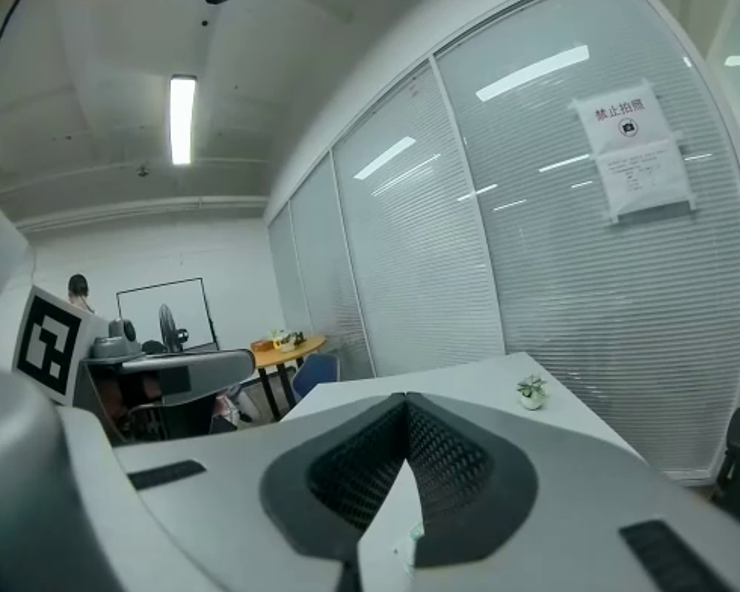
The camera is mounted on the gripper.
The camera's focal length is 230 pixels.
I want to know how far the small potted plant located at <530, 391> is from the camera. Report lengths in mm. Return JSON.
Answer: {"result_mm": 507}
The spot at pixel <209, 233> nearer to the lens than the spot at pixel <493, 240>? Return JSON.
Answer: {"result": false}
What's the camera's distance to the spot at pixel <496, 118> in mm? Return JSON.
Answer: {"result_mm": 769}
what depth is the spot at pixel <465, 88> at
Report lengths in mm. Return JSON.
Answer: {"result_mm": 828}
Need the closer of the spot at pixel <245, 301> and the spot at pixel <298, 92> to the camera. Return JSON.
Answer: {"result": "spot at pixel <298, 92>"}
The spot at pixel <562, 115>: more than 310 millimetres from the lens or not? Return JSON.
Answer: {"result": true}
